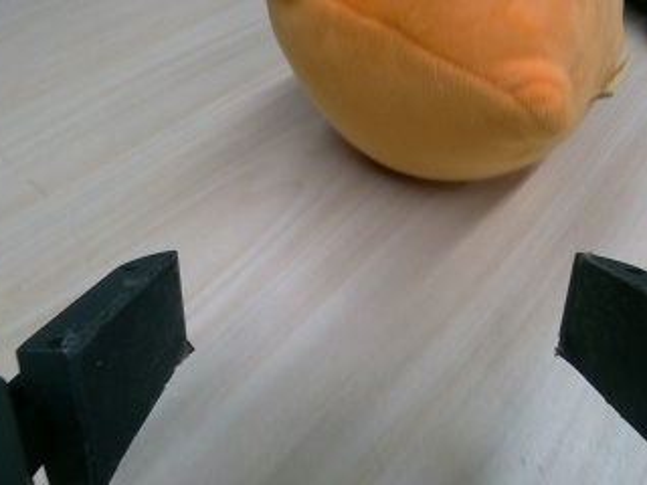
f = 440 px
For this photo, is the point at [271, 253] or the point at [57, 465] closer to the camera?
Answer:
The point at [57, 465] is in front.
For this photo, is the point at [280, 366] or the point at [247, 69] closer to the camera?
Answer:
The point at [280, 366] is in front.
For this photo, is the point at [3, 79] or the point at [233, 395] closer to the camera?
Answer:
The point at [233, 395] is in front.
Let me know the depth of the point at [567, 431]. [centimeters]
Answer:
Looks like 12.3 centimeters.
Find the real distance, not the image one, between the point at [567, 431] and the point at [280, 366]. [centimeters]
Answer:
About 8.7 centimeters, straight-line.
Distance of the point at [3, 79] relative to the point at [271, 253]? [centimeters]
Answer:
Roughly 21.9 centimeters.
Quick check: how far is the point at [57, 465] from the point at [233, 395]? [centimeters]
Answer:
That's roughly 7.4 centimeters.
